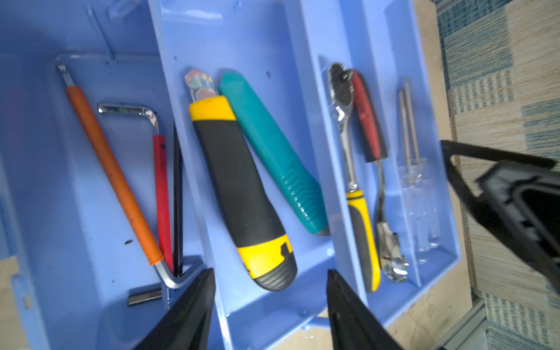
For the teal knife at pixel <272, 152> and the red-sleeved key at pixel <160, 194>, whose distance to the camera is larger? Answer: The red-sleeved key
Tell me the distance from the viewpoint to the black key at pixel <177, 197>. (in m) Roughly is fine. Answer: About 0.20 m
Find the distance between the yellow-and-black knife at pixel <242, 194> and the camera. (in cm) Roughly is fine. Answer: About 13 cm
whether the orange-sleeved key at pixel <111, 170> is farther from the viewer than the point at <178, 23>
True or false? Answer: True
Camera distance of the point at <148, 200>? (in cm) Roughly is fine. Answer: About 19 cm
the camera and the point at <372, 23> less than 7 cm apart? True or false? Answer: False
